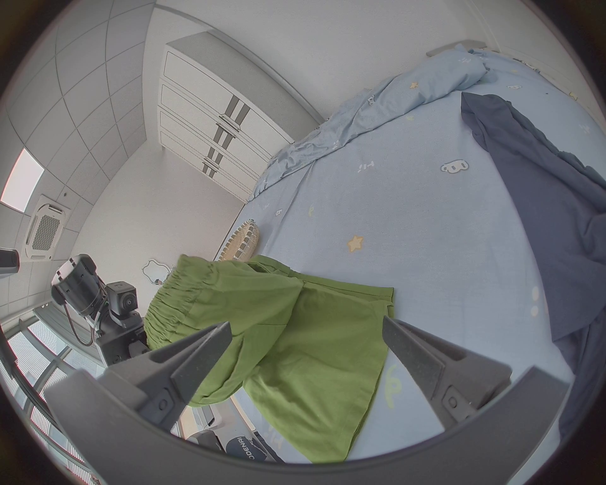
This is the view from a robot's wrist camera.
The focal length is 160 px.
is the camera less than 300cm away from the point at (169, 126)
yes

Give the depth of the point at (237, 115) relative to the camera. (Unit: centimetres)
113.8cm

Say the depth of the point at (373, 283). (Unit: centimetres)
23.6cm

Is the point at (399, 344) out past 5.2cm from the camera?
yes

